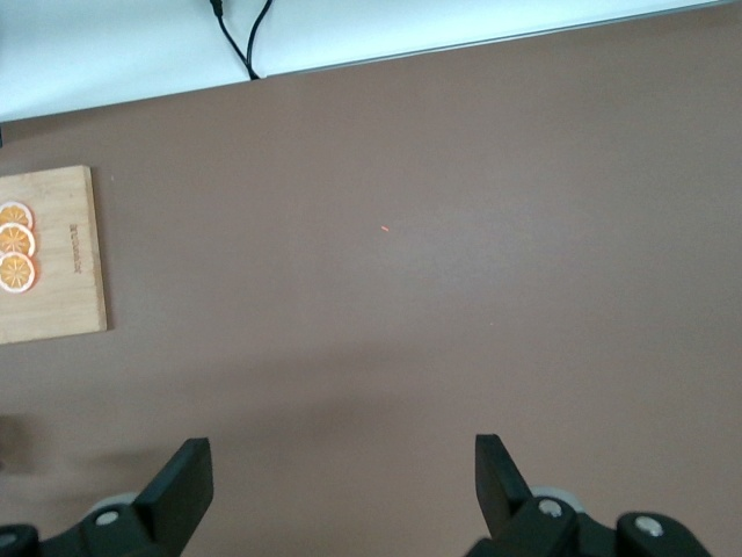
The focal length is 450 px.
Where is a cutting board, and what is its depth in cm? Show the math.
Pixel: (63, 304)
Edges: (36, 172), (54, 337)
Size in the image = sqrt((54 - 36)^2 + (337 - 172)^2) = 166 px
Physical size: about 24.3 cm
Distance from the camera = focal length * physical size / size in the image = 450 * 24.3 / 166 = 65.9 cm
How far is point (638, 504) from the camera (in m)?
0.601
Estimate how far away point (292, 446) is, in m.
0.634
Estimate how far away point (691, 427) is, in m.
0.601
